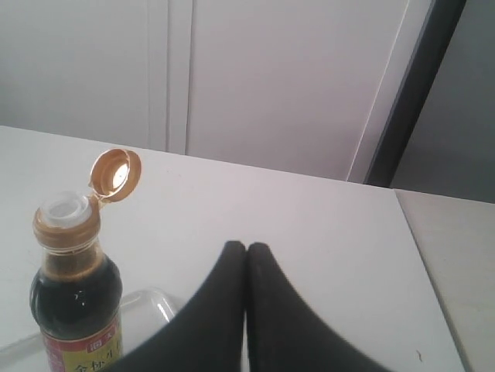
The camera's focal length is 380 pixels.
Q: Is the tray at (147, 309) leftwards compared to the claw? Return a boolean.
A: True
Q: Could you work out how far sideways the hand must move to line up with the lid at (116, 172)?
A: Left: 9.2 centimetres
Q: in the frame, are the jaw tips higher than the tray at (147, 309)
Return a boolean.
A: True
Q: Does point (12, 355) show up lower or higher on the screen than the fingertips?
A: Lower
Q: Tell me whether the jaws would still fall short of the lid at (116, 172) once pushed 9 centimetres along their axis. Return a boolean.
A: True
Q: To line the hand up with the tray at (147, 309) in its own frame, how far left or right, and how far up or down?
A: Left: 11.8 centimetres / down: 25.5 centimetres
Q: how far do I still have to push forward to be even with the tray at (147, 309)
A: About 28.3 centimetres
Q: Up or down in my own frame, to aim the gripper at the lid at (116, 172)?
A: Down
